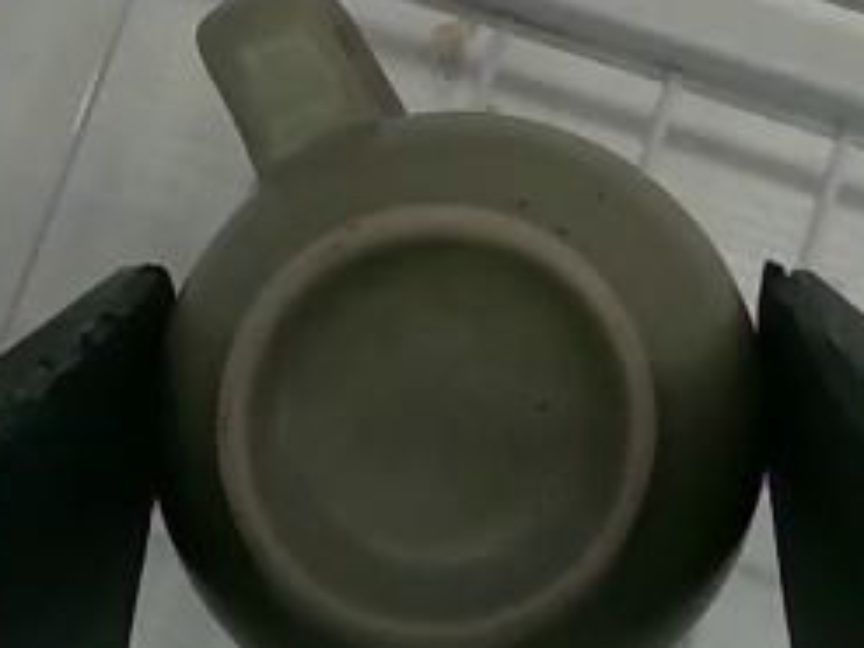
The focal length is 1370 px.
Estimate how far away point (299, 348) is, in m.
0.12
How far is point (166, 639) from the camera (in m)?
0.23
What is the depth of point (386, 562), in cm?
11.8
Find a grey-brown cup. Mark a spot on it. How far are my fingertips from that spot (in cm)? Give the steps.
Where the fingertips would meet: pixel (460, 373), depth ≈ 14.8 cm
Grey-brown cup: pixel (463, 450), depth ≈ 11.9 cm
Ahead = object depth - fingertip depth = 11.9 - 14.8 = -2.9 cm
Right of the fingertips ≈ 0.2 cm
Down from the fingertips ≈ 0.2 cm
Total distance = sqrt(ahead^2 + right^2 + down^2) = sqrt((-2.9)^2 + 0.2^2 + 0.2^2) = 2.9 cm
